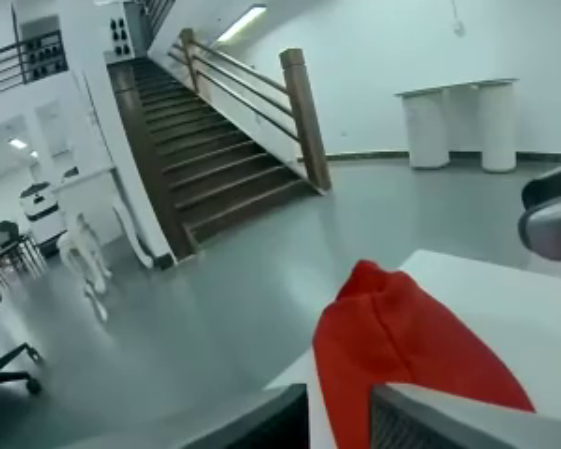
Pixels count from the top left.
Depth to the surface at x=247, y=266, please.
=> Around 157.6 centimetres.
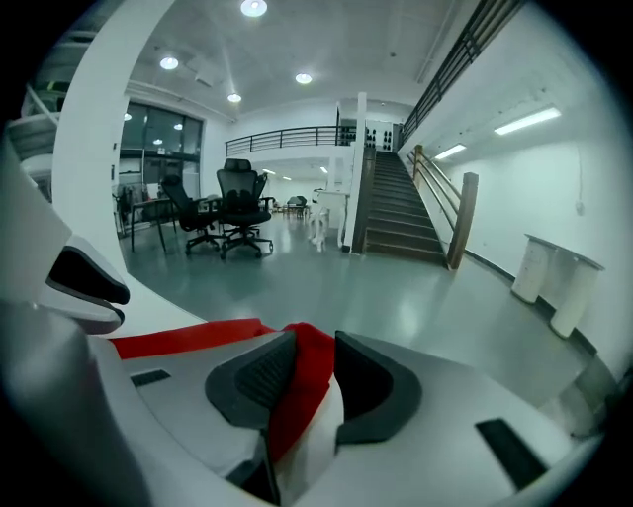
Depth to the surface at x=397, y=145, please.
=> Around 451.2 centimetres.
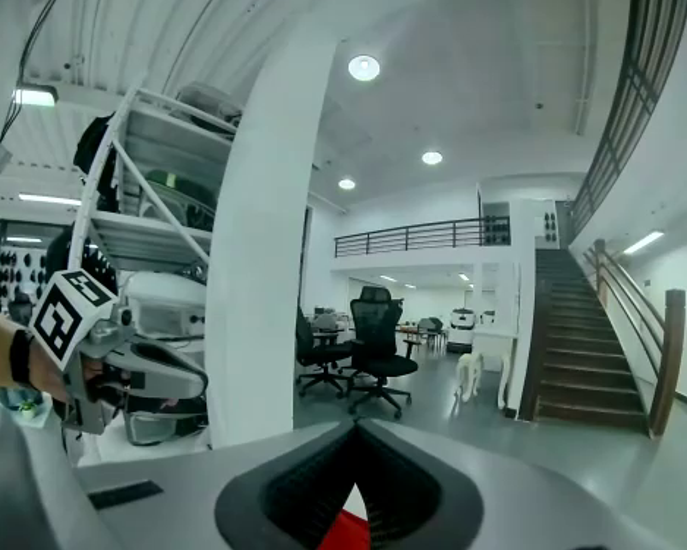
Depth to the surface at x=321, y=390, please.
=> Around 211.2 centimetres.
